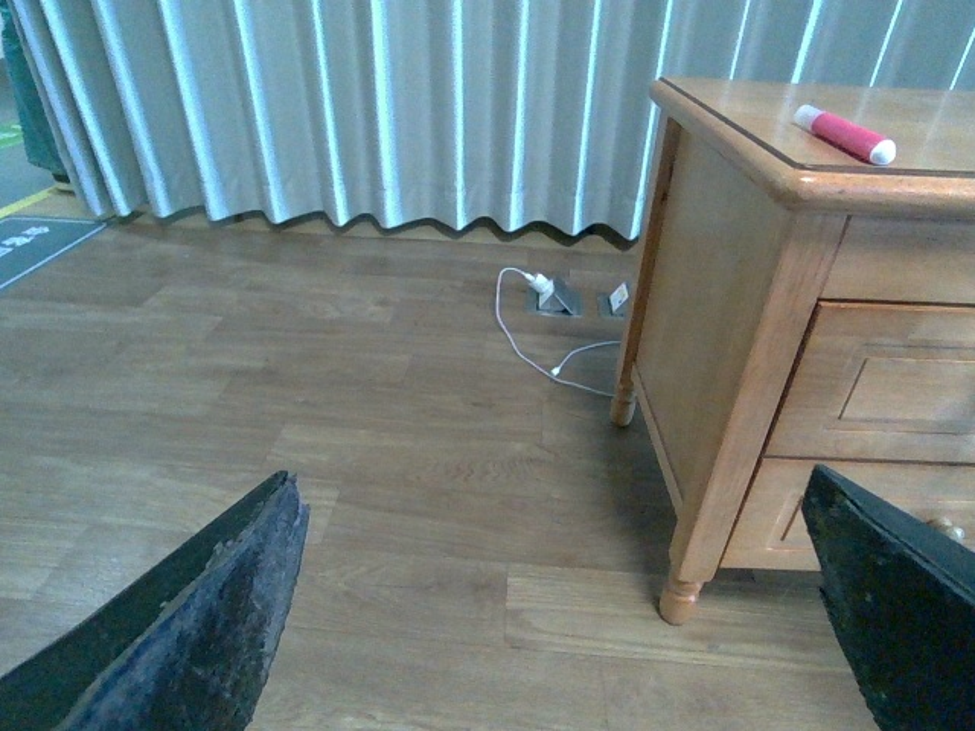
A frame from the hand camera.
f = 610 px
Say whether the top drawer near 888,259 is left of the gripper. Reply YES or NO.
NO.
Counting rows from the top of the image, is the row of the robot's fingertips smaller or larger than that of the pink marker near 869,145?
Larger.
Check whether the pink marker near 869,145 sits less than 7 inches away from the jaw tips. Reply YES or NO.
NO.
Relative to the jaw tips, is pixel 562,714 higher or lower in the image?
Lower.
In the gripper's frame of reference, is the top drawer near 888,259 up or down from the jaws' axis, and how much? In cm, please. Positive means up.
-7.3
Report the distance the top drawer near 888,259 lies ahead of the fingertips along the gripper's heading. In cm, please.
32.1
